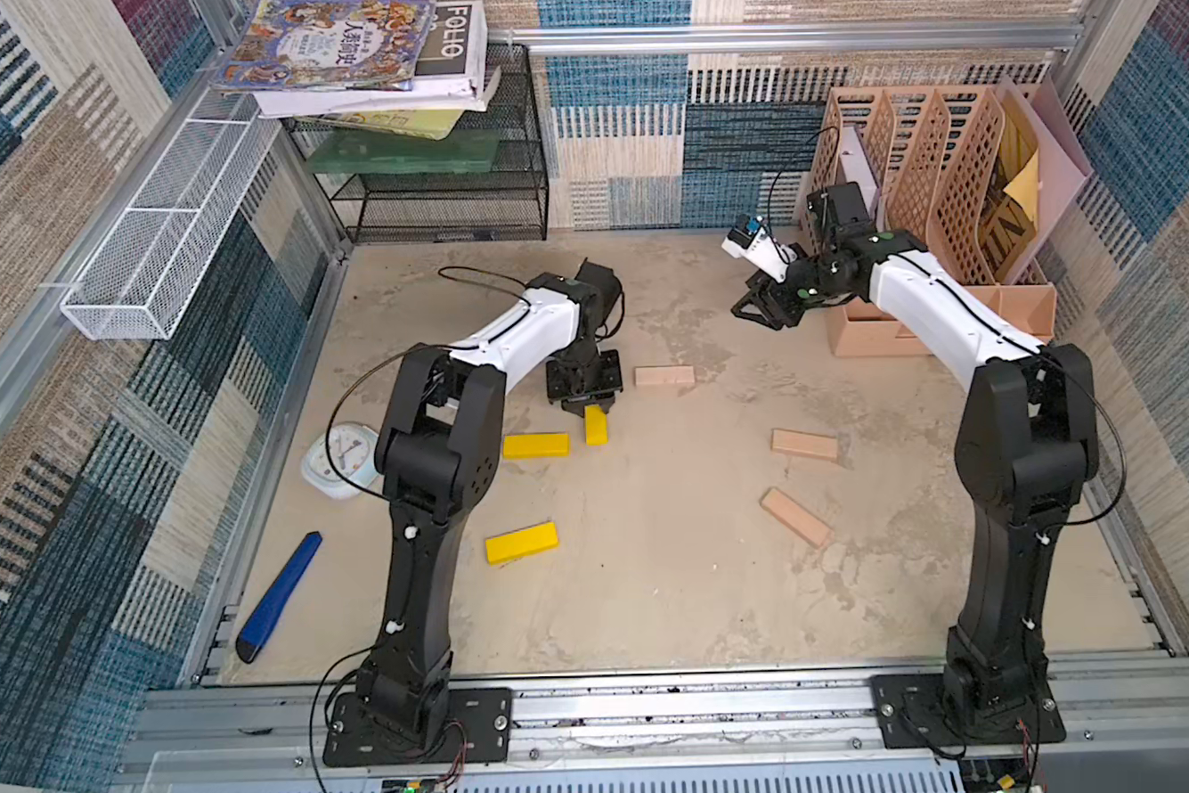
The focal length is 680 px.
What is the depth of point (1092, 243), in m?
0.986
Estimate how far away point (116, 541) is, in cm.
73.9
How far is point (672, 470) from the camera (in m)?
0.951
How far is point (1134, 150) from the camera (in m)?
0.891
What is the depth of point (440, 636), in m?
0.659
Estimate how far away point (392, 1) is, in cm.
89.3
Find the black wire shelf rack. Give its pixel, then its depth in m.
(383, 176), 1.162 m
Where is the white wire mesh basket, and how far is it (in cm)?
(141, 272), 72.5 cm
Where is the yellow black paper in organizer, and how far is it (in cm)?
(1008, 218), 100.8 cm
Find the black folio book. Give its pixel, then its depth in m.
(452, 75), 0.820 m
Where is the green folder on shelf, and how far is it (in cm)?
(332, 151), 101.4 cm
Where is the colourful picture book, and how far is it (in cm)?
(296, 43), 83.0 cm
